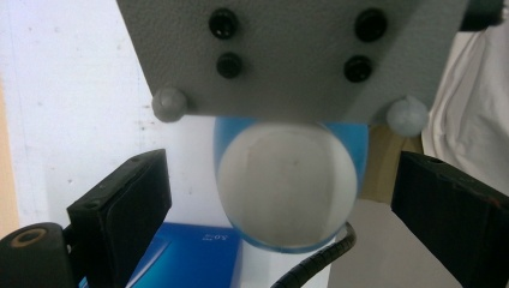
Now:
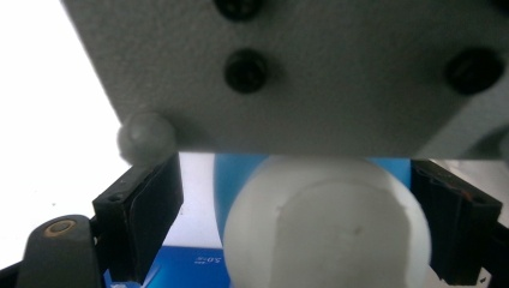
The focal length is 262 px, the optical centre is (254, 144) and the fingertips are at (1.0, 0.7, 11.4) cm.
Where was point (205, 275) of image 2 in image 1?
[212, 250]
